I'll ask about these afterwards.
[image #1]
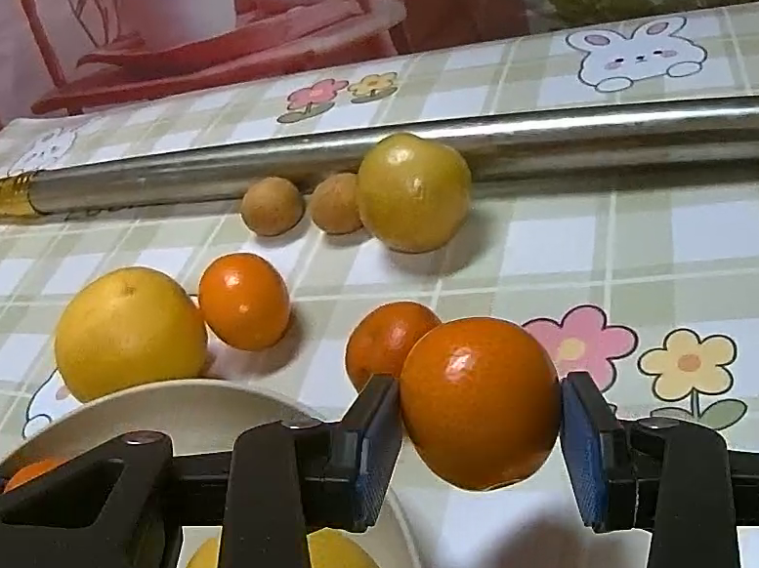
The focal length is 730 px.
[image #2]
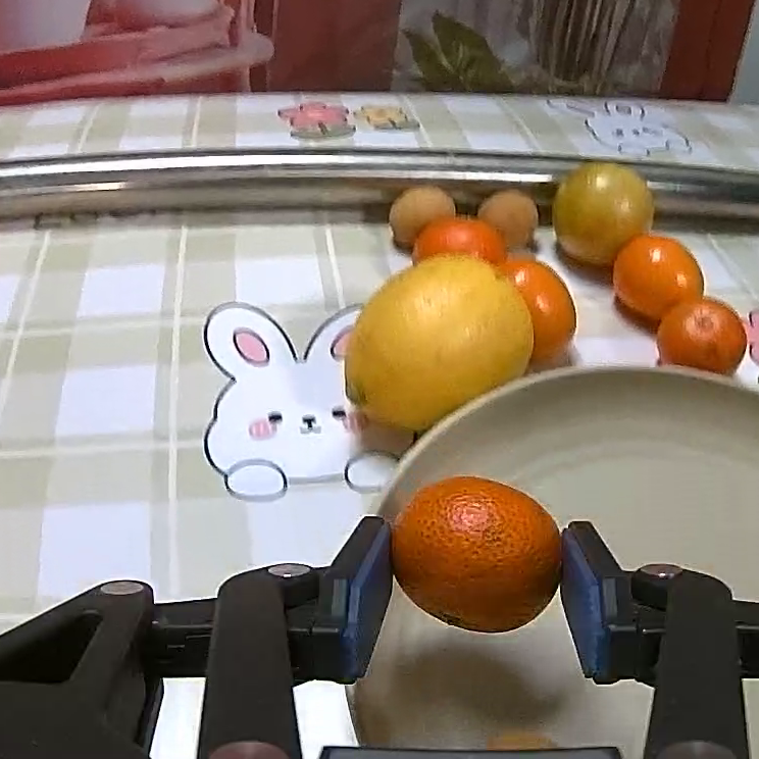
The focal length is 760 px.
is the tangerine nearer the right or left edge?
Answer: right
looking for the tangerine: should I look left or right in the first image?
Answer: left
